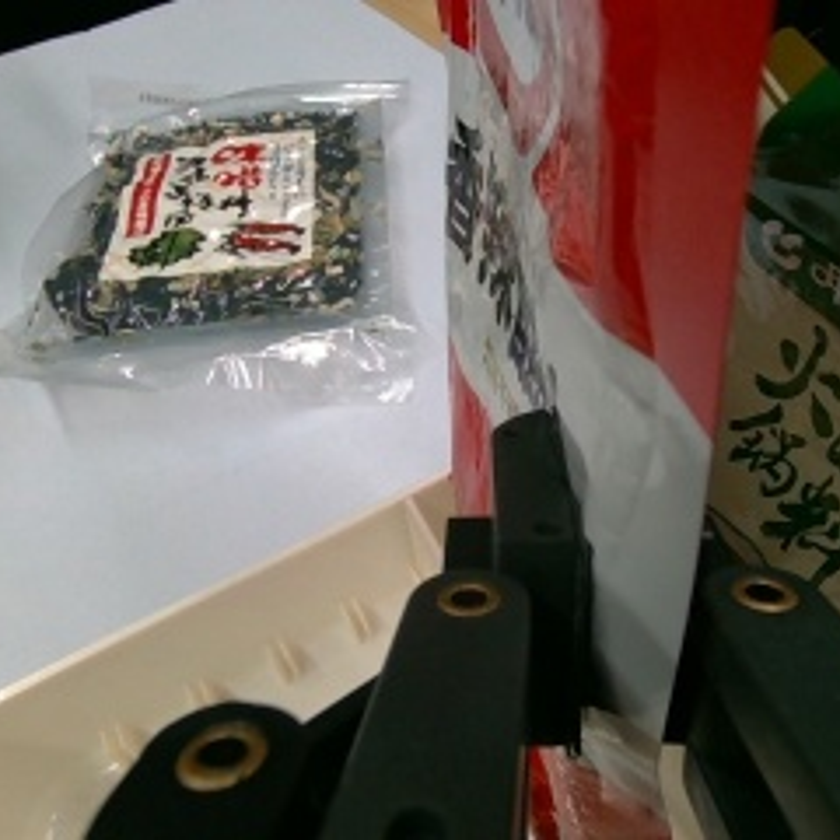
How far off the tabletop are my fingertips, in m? The tips are 0.150 m up.
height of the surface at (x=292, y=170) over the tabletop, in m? Its height is 0.016 m.
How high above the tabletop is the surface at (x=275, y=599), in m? Its height is 0.040 m.
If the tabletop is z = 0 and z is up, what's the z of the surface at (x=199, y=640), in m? It's 0.039 m up.
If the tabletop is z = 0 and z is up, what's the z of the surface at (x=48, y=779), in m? It's 0.022 m up.
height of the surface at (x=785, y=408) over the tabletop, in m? Its height is 0.102 m.
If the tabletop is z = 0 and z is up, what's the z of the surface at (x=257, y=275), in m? It's 0.015 m up.
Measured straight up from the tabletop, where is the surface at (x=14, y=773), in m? It's 0.035 m up.
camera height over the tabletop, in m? It's 0.242 m up.
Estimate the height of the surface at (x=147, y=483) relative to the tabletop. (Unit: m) It's 0.000 m up.
